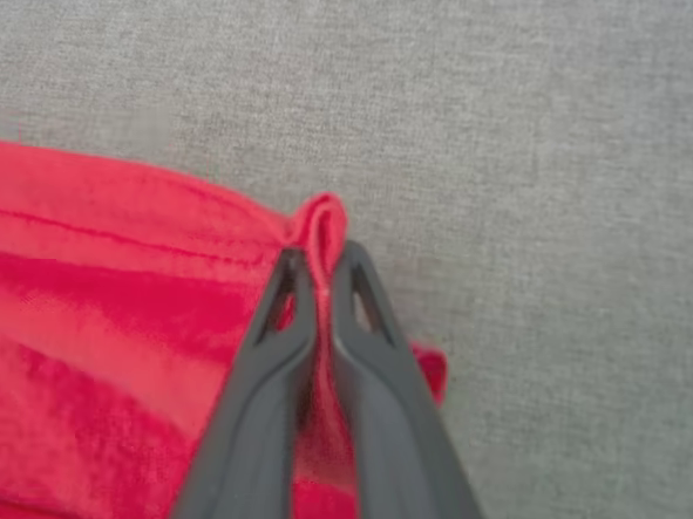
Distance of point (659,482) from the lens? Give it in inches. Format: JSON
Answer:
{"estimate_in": 5.9}
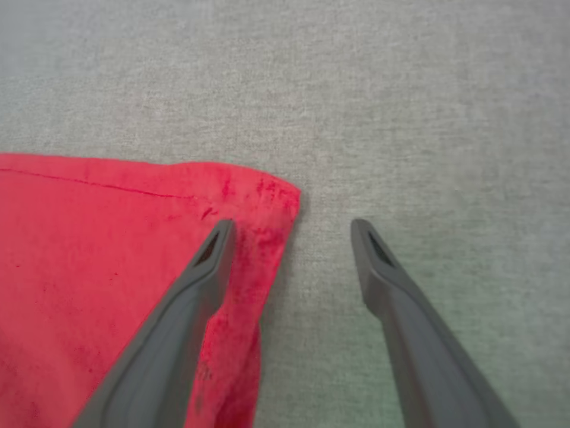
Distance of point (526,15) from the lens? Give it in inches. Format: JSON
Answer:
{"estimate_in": 5.0}
